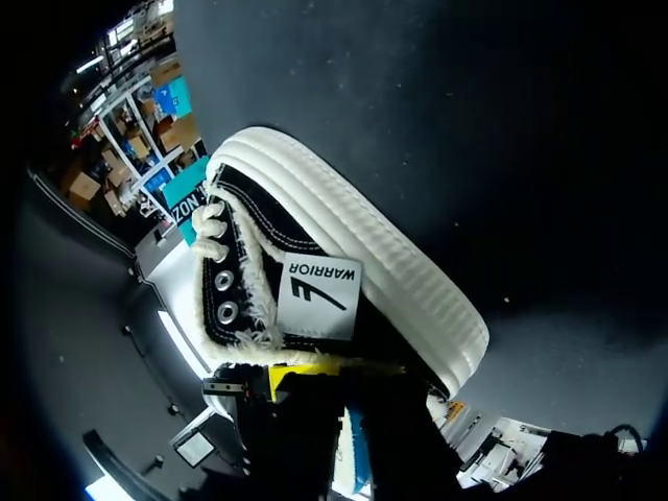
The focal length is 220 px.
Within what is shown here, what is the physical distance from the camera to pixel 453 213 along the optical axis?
7.1 cm

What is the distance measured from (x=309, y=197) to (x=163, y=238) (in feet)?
12.210

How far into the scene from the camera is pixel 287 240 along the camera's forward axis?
0.109 meters

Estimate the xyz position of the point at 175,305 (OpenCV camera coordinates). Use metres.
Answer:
(-2.556, 0.586, 2.486)

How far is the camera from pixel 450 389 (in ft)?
0.264

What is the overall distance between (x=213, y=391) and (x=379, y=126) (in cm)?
22.2

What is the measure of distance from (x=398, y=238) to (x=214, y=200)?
11.4 cm

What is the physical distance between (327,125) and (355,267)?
0.220 feet

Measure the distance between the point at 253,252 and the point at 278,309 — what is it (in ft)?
0.112

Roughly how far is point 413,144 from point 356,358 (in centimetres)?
8.9

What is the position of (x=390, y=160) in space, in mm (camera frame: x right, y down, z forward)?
(16, -40, 76)

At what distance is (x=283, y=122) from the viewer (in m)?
0.106

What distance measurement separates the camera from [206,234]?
114 millimetres

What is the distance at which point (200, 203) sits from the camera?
371 millimetres

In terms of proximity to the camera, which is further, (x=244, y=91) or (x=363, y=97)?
(x=244, y=91)

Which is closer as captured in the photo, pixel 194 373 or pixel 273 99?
pixel 273 99

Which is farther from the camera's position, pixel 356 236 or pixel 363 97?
pixel 356 236

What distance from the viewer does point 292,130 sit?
108mm

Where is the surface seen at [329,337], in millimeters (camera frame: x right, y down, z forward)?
(-8, 33, 96)

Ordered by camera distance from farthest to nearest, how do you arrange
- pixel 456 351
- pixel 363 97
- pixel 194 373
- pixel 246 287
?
pixel 194 373 → pixel 246 287 → pixel 456 351 → pixel 363 97

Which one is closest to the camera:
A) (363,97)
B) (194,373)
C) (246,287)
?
(363,97)

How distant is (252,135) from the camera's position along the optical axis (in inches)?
4.43

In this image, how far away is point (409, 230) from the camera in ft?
0.316
